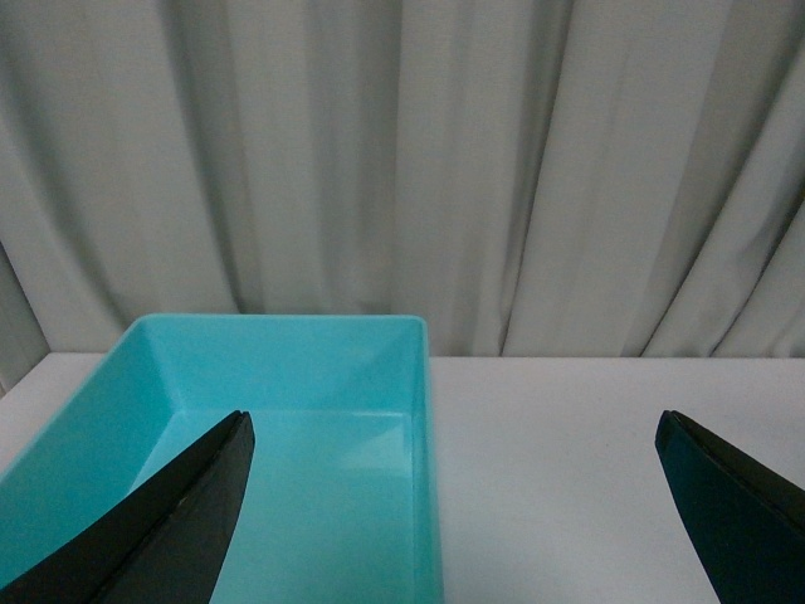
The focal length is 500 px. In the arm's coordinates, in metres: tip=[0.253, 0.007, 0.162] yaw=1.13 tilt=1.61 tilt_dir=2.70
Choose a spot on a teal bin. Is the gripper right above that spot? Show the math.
Teal bin: pixel (177, 379)
Where the gripper would land: below the image
Gap right in the image ≈ -0.202 m
Gap up in the image ≈ 0.286 m
Image right, in the arm's axes = (cos(yaw), sin(yaw)) = (cos(1.13), sin(1.13)) = (0.427, 0.904)
Image up, in the arm's axes = (-sin(yaw), cos(yaw)) = (-0.904, 0.427)
Move = gap right × image right + gap up × image up = -0.202 × (0.427, 0.904) + 0.286 × (-0.904, 0.427) = (-0.345, -0.060) m
New position = tip + move = (0.253, 0.007) + (-0.345, -0.060) = (-0.092, -0.053) m
Length of the move = √((-0.345)² + (-0.060)²) = 0.350 m
Lined up (within 0.02 m)? 0.350 ≥ 0.02, so no
